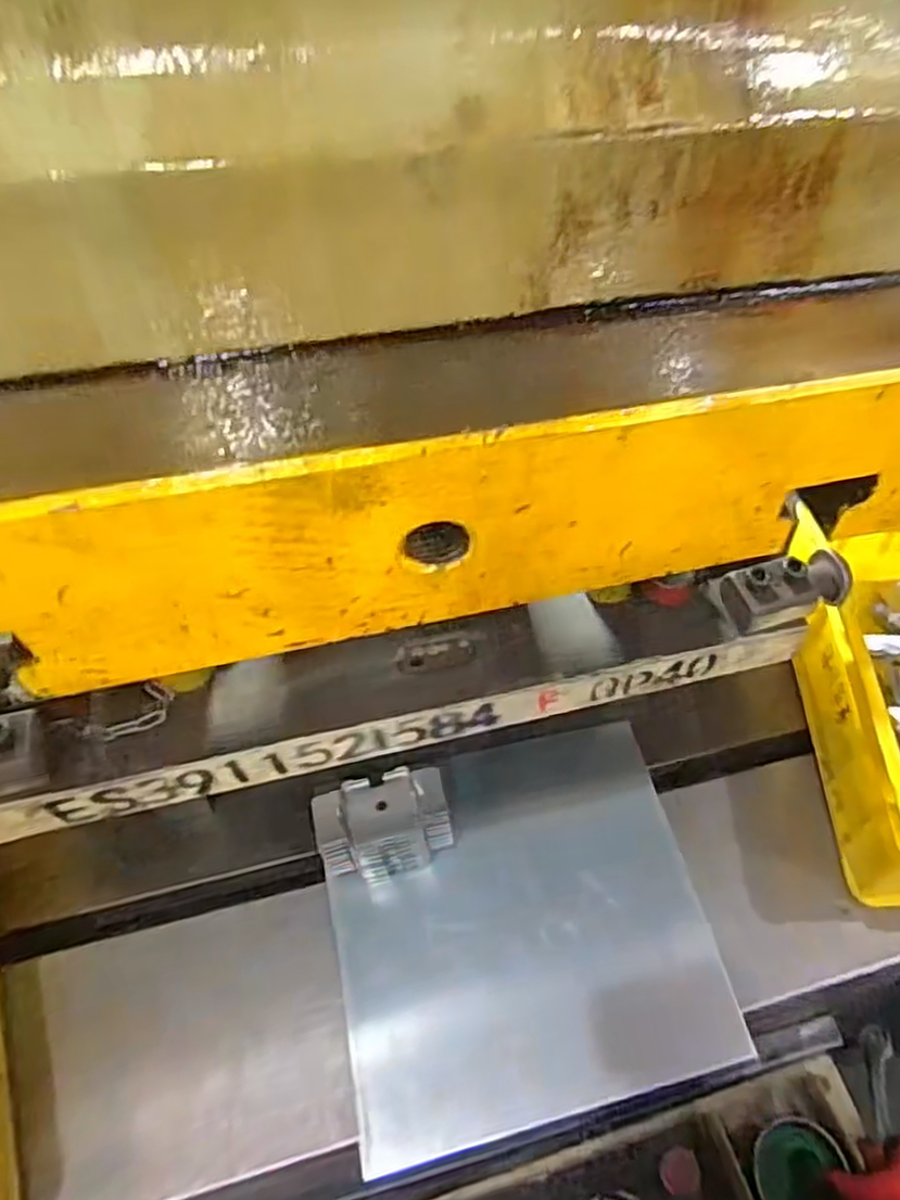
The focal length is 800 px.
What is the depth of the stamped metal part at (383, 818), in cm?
59.6
